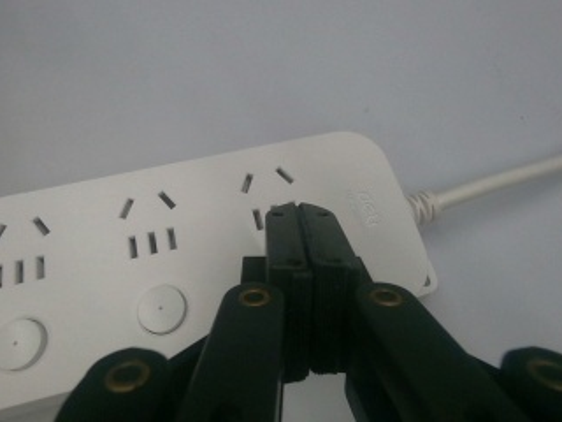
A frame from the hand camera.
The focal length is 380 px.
What's the z-distance of the spot at (557, 315) from the camera? Reply in plain English.
Answer: About 158 millimetres from the camera.
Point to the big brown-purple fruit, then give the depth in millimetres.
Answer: I'd need a view that shows the big brown-purple fruit, and this one doesn't.
Where in the image do you see the strip, and how far from the camera (in millimetres)?
Answer: (102, 264), 119 millimetres
